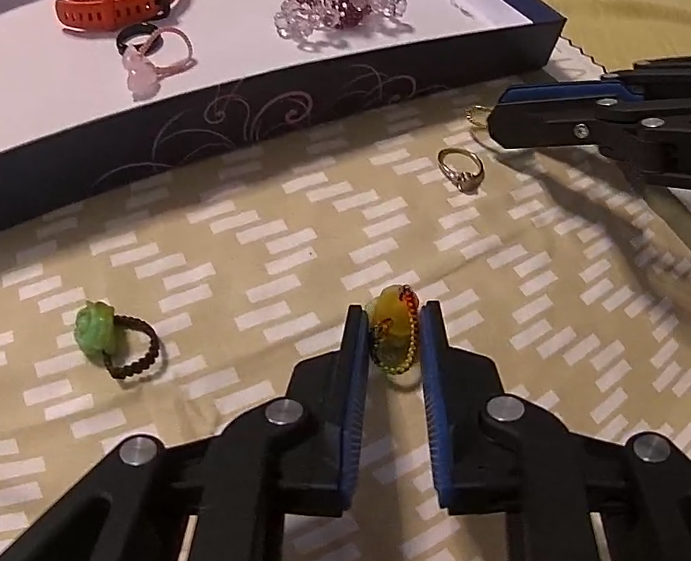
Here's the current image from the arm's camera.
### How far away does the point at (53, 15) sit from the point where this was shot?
About 19.9 centimeters from the camera.

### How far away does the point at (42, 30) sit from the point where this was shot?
About 19.3 centimeters from the camera.

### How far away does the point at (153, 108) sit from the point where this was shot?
About 13.4 centimeters from the camera.

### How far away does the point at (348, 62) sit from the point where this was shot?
About 15.9 centimeters from the camera.

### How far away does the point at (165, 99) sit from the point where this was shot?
About 13.4 centimeters from the camera.

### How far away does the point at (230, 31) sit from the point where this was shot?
About 20.6 centimeters from the camera.

